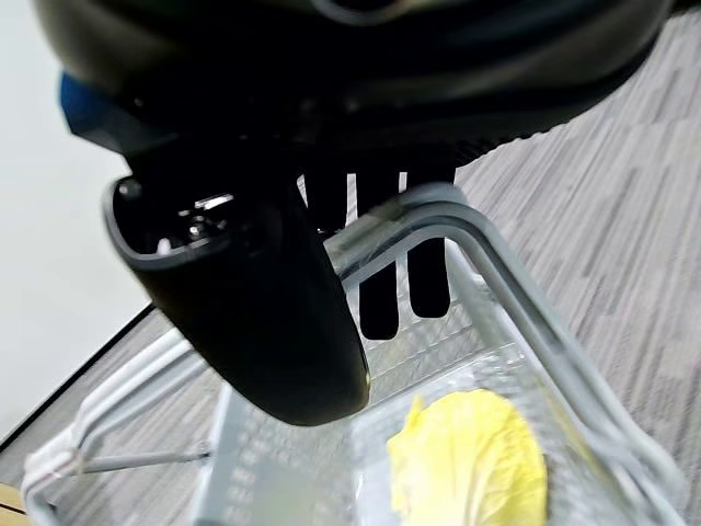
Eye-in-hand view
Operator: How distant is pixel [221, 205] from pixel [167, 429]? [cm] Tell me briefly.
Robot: 129.8cm or so.
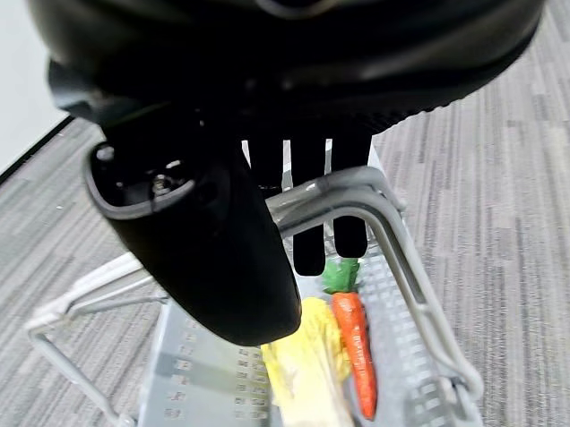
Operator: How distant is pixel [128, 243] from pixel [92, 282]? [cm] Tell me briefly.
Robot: 11.4cm or so.
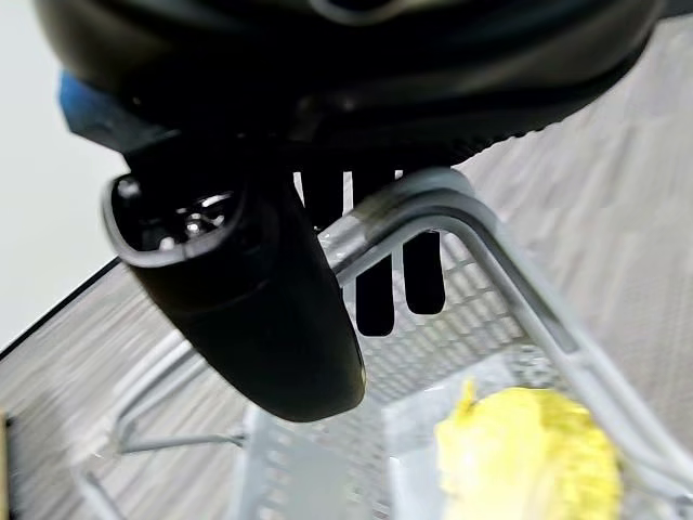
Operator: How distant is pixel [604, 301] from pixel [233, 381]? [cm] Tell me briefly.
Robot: 80.5cm or so.
